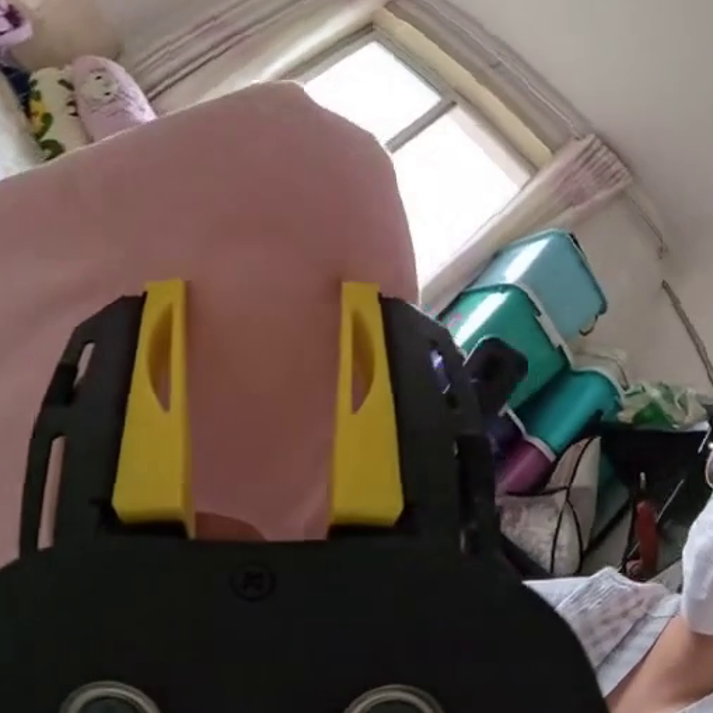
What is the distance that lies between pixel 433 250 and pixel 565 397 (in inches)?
45.53

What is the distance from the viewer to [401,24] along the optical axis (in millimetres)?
2019

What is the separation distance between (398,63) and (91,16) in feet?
6.622

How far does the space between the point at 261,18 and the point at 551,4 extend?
1.751 meters

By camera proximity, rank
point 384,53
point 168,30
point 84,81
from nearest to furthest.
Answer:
1. point 84,81
2. point 168,30
3. point 384,53

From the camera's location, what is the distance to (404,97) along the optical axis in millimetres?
2210

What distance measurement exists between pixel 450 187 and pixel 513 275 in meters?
1.042

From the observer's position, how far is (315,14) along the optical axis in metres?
1.763

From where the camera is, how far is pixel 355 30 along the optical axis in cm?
206.6

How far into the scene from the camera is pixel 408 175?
2192 mm

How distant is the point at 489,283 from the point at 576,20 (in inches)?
65.78

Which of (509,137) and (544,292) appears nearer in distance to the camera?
(544,292)

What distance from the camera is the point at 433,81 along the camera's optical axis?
7.296ft

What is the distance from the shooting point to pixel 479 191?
2.258 meters

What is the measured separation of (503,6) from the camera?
1.737m

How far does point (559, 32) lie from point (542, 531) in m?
2.490

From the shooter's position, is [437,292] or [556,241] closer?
[556,241]

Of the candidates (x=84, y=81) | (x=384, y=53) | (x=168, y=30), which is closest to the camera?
(x=84, y=81)

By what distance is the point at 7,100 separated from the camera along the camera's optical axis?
2.944ft

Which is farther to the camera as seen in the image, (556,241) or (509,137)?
(509,137)

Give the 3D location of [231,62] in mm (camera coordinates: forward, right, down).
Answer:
(1718, -646, -1642)

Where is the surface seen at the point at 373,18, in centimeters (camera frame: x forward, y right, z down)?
(208.1, 24.4, -227.6)

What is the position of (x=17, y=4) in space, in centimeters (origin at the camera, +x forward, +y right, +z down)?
(86.1, -155.8, -162.5)
